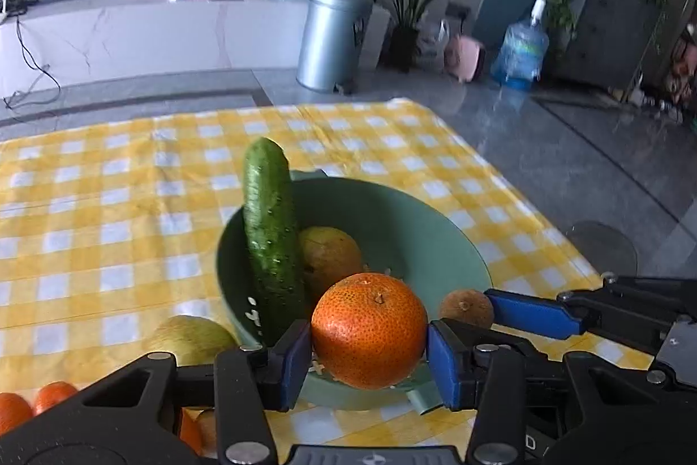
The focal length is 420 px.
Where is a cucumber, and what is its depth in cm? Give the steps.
Pixel: (269, 210)
Edges: (247, 244), (298, 237)
Span in the image = √((298 − 247)² + (244 − 237)²) = 51 px
Real span ≈ 3.5 cm
Depth = focal length × real span / span in the image = 420 × 3.5 / 51 = 28.8 cm
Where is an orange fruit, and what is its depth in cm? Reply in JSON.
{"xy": [369, 323], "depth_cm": 13.7}
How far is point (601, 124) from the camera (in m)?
2.387
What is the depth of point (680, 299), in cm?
14.7
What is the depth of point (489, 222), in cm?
49.9
